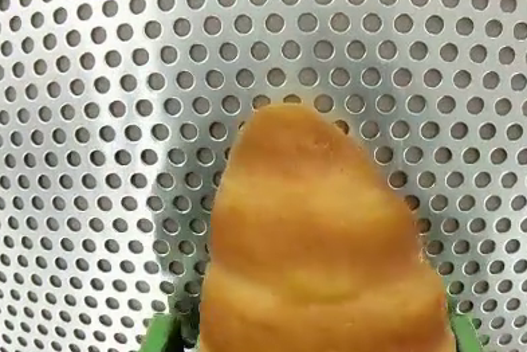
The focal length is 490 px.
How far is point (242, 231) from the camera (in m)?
0.102
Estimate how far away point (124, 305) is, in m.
0.146
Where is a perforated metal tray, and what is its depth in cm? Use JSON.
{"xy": [87, 19], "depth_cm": 11.8}
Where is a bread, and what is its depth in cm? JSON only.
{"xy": [329, 345], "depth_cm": 9.9}
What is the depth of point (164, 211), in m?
0.135
